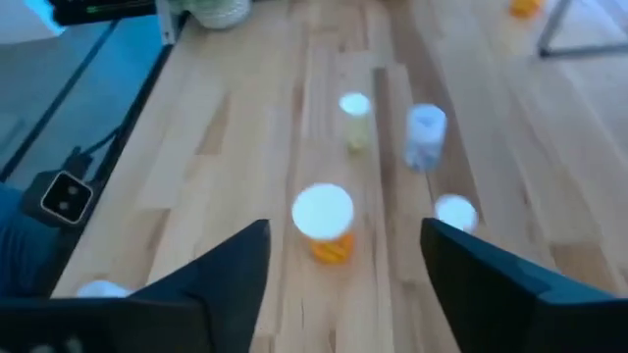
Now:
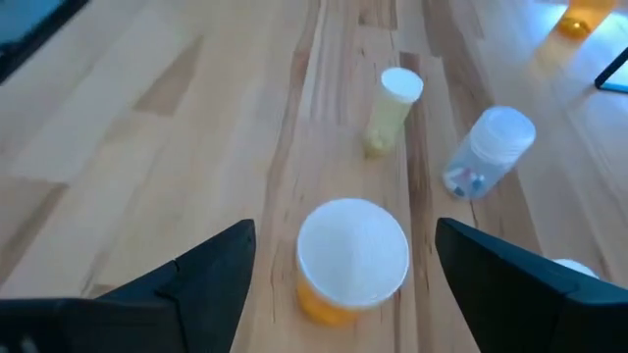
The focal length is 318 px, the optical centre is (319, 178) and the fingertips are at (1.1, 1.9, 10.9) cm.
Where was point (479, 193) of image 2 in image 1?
[430, 164]
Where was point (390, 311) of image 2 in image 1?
[369, 246]
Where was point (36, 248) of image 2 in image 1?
[162, 247]
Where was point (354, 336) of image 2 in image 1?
[348, 266]
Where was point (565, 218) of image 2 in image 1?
[500, 169]
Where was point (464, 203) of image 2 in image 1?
[421, 173]
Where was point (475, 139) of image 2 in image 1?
[412, 131]
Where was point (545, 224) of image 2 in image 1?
[483, 176]
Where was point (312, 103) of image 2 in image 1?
[309, 125]
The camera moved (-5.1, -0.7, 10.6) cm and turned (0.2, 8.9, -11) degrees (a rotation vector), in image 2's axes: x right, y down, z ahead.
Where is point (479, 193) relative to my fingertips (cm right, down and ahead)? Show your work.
Same point in image 1: (430, 164)
Lens distortion: small
Corrected for the turn = (430, 164) rotated by (-0.2, -8.9, 11) degrees = (378, 182)
Disparity in x = 378 − 479 = -101 px
Pixels from centre = 378 − 319 = 59 px
Depth = (focal length × move right − pixels from centre × move ahead) / disparity = (318 × (-5.1) − 59 × 10.6) / (-101) = (-1621.8 − 625.4) / (-101) = -2247.2 / (-101) = 22.2 cm
Right of the camera = (x − centre x) × depth / focal length = (479 − 319) × 22.2 / 318 = 11.2 cm
Down from the camera = (y − centre y) × depth / focal length = (193 − 178) × 22.2 / 318 = 1.0 cm
From the fingertips = (right, down, depth) − fingertips = (11.2, 1.0, 22.2) − (1.1, 1.9, 10.9) = (10.1, -0.9, 11.3) cm
Would the fingertips close on that exact spot? no
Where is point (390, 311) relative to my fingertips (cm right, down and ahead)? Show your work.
Same point in image 1: (369, 246)
Lens distortion: small
Corrected for the turn = (369, 246) rotated by (-0.2, -8.9, 11) degrees = (306, 250)
Disparity in x = 306 − 390 = -84 px
Pixels from centre = 306 − 319 = -13 px
Depth = (focal length × move right − pixels from centre × move ahead) / disparity = (318 × (-5.1) − (-13) × 10.6) / (-84) = (-1621.8 − (-137.8)) / (-84) = -1484 / (-84) = 17.7 cm
Right of the camera = (x − centre x) × depth / focal length = (390 − 319) × 17.7 / 318 = 4.0 cm
Down from the camera = (y − centre y) × depth / focal length = (311 − 178) × 17.7 / 318 = 7.4 cm
From the fingertips = (right, down, depth) − fingertips = (4.0, 7.4, 17.7) − (1.1, 1.9, 10.9) = (2.9, 5.5, 6.8) cm
Would the fingertips close on that exact spot? no
